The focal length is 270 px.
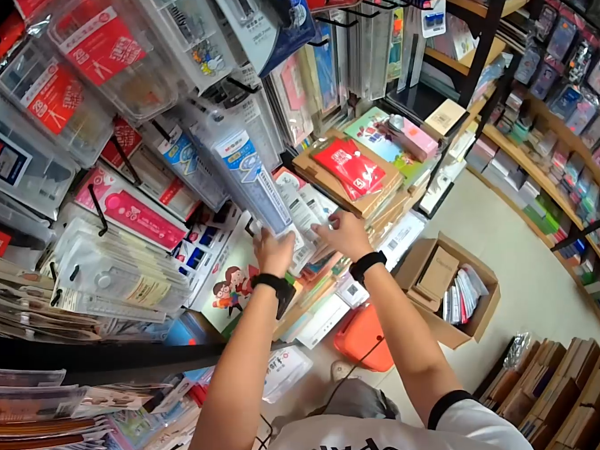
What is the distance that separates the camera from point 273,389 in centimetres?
104.1

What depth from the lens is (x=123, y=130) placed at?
25.3 cm

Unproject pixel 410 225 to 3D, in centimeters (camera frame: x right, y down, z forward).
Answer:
(54.5, -0.6, 127.4)

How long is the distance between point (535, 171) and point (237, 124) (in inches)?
63.92

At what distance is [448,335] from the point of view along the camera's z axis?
1.025 metres

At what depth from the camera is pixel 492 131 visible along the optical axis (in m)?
1.193

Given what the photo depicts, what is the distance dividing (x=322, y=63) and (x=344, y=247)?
31.8 cm

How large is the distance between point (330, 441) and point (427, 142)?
62.3 cm

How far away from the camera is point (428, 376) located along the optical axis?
0.998 ft

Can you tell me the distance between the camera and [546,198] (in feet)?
3.796

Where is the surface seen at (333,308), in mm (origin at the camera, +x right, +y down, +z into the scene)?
(150, 371, 1169)

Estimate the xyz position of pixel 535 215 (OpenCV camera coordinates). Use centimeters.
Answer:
(144.4, -10.1, 121.6)

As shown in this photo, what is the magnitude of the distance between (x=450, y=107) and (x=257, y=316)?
0.714 m

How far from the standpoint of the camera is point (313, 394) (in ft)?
3.806

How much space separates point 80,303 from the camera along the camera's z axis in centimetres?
21.2

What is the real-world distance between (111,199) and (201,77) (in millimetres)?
181

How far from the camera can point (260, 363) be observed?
34.8cm

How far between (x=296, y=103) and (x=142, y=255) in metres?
0.318
